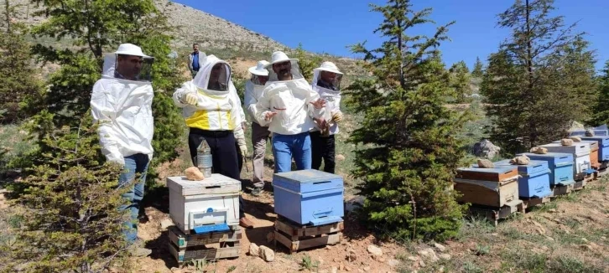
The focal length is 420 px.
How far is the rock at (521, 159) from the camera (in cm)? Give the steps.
Endpoints: (510, 160), (530, 160)
Real size ≈ 29.8 cm
Size in pixels = 530 − 510 = 20 px
Depth = focal length × real size / size in pixels = 420 × 29.8 / 20 = 625.8 cm
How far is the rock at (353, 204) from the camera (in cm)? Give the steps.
Endpoints: (344, 209), (364, 199)
Real size ≈ 33.1 cm
Size in pixels = √((364 − 344)² + (209 − 199)²) = 22 px
Depth = focal length × real size / size in pixels = 420 × 33.1 / 22 = 631.9 cm
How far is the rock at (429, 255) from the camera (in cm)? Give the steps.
Endpoints: (419, 250), (438, 259)
Real size ≈ 24.7 cm
Size in pixels = √((438 − 419)² + (259 − 250)²) = 21 px
Depth = focal length × real size / size in pixels = 420 × 24.7 / 21 = 494.0 cm
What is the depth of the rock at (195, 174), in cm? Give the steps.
Endpoints: (184, 173), (203, 173)
Real size ≈ 18.3 cm
Size in pixels = 203 − 184 = 19 px
Depth = focal length × real size / size in pixels = 420 × 18.3 / 19 = 404.5 cm
